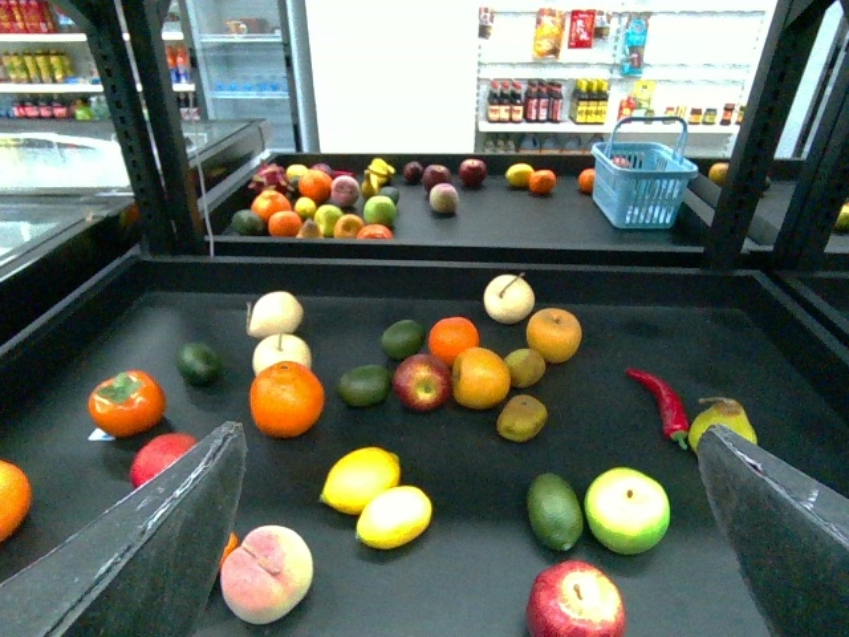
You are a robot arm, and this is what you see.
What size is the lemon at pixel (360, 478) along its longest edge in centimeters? approx. 9.3 centimetres
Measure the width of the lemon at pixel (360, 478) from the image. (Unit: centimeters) approx. 6.1 centimetres
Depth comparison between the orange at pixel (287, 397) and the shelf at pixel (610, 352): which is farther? the shelf
